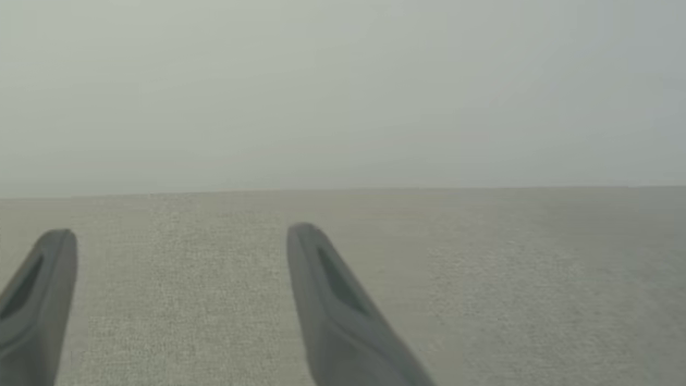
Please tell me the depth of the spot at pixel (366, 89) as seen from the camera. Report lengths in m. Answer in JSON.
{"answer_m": 0.637}
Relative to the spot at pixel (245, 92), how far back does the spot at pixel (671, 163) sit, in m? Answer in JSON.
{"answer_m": 0.234}
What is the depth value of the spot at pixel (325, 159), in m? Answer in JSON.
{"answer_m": 0.660}
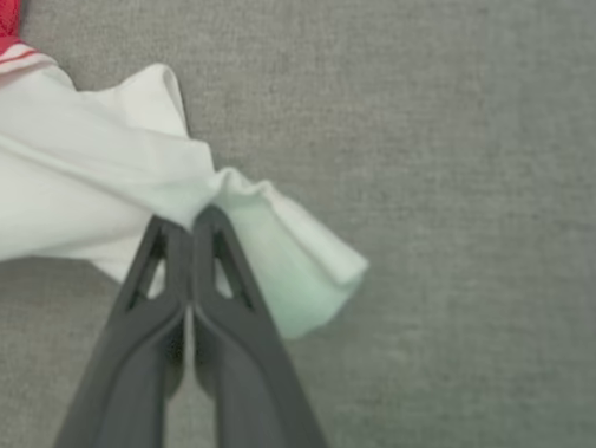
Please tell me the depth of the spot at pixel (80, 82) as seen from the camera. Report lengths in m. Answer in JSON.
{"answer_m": 0.183}
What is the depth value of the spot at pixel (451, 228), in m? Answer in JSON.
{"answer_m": 0.164}
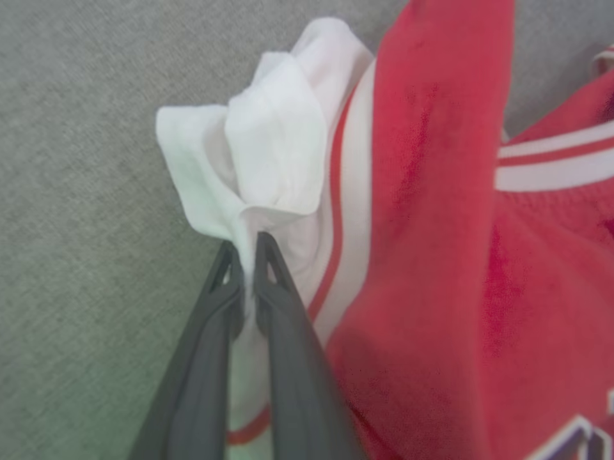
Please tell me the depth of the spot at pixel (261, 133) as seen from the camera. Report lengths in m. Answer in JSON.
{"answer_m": 0.087}
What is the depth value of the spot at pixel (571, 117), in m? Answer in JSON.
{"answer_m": 0.124}
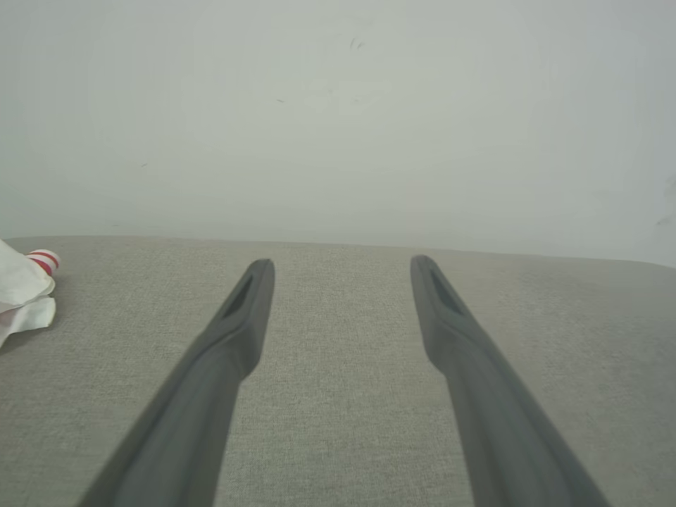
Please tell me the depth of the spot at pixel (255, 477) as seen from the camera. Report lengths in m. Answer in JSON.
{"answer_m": 0.207}
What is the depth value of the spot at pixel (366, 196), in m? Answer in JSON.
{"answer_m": 0.613}
